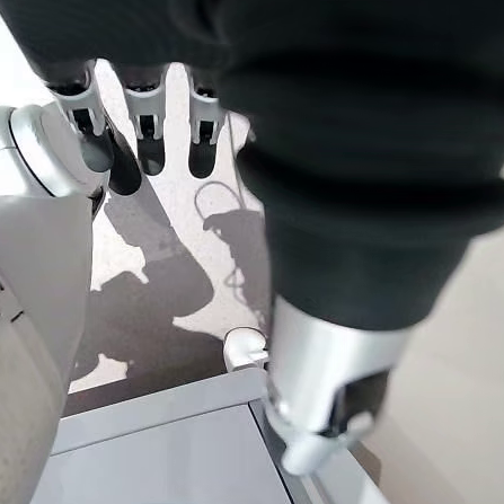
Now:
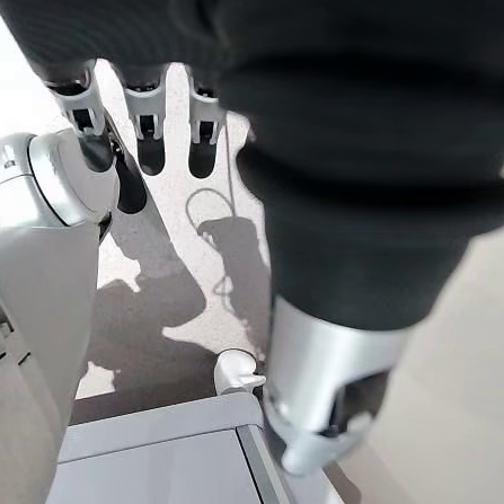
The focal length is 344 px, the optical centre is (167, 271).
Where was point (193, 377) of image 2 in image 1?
[203, 357]
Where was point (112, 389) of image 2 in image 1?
[123, 377]
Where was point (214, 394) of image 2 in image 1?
[225, 371]
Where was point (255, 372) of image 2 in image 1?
[265, 348]
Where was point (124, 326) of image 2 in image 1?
[130, 311]
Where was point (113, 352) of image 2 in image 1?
[121, 339]
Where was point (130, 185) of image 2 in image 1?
[125, 171]
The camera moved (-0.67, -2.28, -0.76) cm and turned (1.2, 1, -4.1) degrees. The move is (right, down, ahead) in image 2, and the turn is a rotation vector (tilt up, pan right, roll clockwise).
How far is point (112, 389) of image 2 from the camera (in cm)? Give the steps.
Same point in image 1: (123, 377)
Lens distortion: small
With the camera's turn undone = (123, 377) rotated by (-1.2, -1, 4.1) degrees = (109, 382)
Disparity in y = 382 - 389 = -7 px, too small to triangulate
Depth by eye ≈ 75.8 cm
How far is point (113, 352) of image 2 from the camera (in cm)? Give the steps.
Same point in image 1: (121, 339)
Lens distortion: small
With the camera's turn undone = (121, 339) rotated by (-1.2, -1, 4.1) degrees = (110, 343)
Disparity in y = 343 - 352 = -9 px, too small to triangulate
Depth by eye ≈ 73.2 cm
